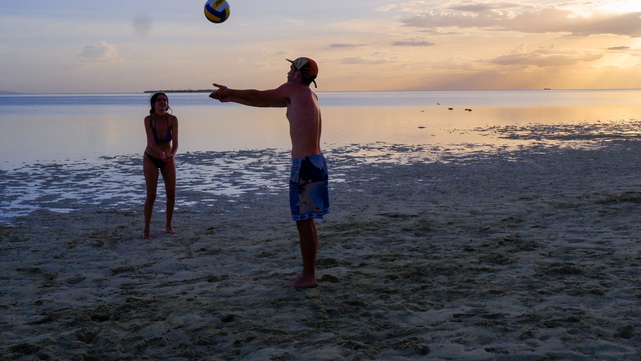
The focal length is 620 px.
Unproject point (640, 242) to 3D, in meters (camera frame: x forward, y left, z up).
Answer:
(8.37, -4.50, -0.88)

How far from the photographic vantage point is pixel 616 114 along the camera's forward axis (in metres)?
50.1

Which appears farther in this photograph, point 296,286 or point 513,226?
point 513,226

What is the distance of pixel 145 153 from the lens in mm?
10528

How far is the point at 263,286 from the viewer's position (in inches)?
290

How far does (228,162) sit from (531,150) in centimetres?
1121

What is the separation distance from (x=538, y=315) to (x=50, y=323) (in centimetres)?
473

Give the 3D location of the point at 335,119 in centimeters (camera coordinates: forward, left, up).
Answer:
(4665, -127, 460)

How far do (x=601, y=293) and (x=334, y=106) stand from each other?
70768mm

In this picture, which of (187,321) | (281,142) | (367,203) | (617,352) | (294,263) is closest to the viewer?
(617,352)

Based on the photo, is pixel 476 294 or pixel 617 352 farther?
pixel 476 294

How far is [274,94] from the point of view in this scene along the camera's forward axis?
6.88 metres

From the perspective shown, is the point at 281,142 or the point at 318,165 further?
the point at 281,142

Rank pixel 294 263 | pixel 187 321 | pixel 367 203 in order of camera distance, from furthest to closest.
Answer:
pixel 367 203
pixel 294 263
pixel 187 321

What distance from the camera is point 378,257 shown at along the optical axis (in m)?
8.42

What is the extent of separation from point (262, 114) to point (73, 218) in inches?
1783

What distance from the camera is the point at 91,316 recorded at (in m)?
6.54

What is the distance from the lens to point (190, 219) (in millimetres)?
11912

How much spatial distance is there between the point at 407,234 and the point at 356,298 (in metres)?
3.24

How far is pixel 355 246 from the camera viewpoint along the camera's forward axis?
360 inches

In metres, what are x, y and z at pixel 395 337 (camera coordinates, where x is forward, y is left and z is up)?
(5.65, -0.69, -1.41)

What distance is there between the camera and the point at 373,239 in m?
9.51

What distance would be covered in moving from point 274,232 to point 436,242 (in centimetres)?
277
